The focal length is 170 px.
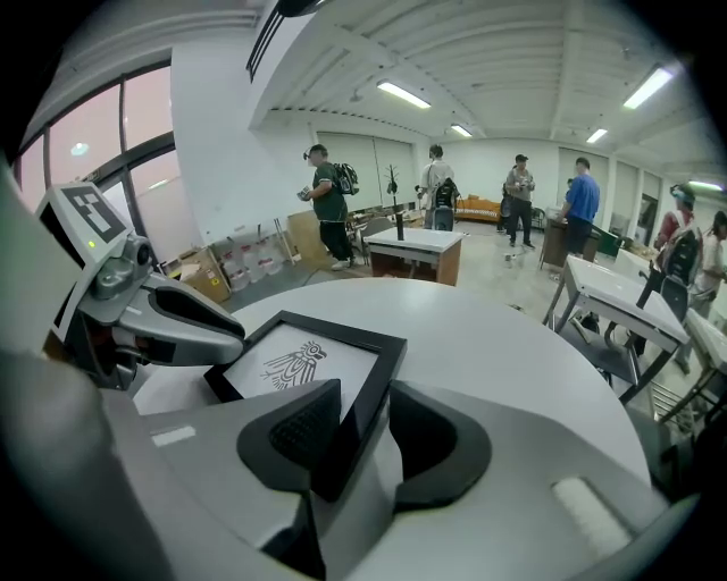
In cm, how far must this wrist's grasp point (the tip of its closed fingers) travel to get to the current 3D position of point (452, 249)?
112.9

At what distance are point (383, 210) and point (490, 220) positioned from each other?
335.0 centimetres

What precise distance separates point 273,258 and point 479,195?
589.5 centimetres

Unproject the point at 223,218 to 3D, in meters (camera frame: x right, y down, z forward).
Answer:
(-2.158, -1.191, 2.103)

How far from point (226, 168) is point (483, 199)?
635.3cm

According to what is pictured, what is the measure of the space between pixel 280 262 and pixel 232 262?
2.388 ft

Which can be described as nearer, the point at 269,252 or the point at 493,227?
the point at 269,252

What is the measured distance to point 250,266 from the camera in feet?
7.42

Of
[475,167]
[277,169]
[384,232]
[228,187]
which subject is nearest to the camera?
[384,232]

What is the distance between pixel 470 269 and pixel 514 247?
5.173 feet

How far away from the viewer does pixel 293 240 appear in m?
3.01

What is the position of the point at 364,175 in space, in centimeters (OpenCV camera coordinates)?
(4.5, -293.1, 369.5)

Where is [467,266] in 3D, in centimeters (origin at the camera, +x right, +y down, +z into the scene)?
(158.6, -43.6, 233.1)

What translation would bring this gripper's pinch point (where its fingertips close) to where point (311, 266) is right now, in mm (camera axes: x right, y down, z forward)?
(-770, -498, 2456)

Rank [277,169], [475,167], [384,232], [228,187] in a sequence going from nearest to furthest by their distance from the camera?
[384,232], [228,187], [277,169], [475,167]

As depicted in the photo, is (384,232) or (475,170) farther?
(475,170)

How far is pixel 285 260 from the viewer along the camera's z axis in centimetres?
280.8

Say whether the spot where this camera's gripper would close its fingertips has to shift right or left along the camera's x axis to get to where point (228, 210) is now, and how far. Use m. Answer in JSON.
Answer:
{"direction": "left", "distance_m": 2.078}

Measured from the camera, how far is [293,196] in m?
2.75

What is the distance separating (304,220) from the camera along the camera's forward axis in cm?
302.3

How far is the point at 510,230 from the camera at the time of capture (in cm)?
272.6

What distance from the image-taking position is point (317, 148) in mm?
1621

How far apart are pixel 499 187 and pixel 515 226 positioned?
7.438 feet

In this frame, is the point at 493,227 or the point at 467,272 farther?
the point at 493,227

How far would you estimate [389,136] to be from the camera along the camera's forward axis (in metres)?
3.60

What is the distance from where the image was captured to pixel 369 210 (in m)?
4.18
